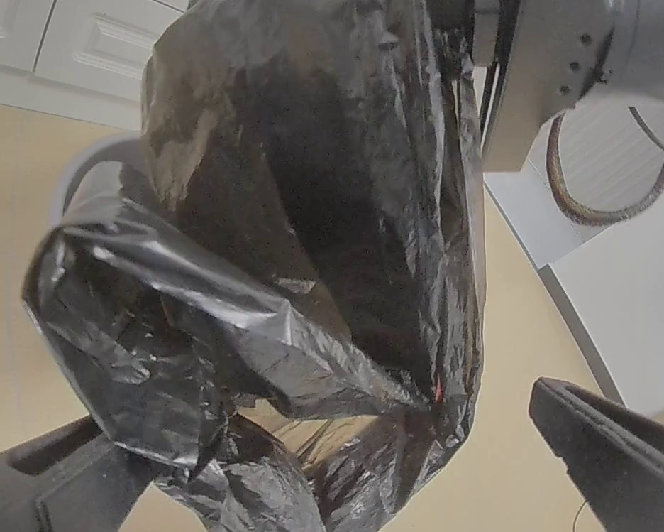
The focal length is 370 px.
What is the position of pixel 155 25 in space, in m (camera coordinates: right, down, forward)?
(-0.263, -0.335, 0.433)

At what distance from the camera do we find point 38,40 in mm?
372

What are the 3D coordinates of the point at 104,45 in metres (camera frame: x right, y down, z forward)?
(-0.341, -0.305, 0.430)

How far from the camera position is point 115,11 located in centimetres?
38.7

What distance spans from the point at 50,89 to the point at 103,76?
0.299 ft

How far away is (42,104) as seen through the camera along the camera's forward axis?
0.470 meters

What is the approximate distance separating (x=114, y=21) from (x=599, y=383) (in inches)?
100.50

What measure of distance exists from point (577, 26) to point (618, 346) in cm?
234.3

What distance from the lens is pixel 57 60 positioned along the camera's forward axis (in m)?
0.415

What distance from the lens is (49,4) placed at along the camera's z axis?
33.6cm

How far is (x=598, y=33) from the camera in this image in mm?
55

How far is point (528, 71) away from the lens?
0.068 m

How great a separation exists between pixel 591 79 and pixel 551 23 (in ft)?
0.066

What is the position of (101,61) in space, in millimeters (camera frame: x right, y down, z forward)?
(-355, -292, 451)

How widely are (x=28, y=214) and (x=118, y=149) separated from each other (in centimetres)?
25.0

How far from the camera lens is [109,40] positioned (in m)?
0.424

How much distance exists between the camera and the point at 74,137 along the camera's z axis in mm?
519

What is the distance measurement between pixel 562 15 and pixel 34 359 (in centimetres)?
52.5
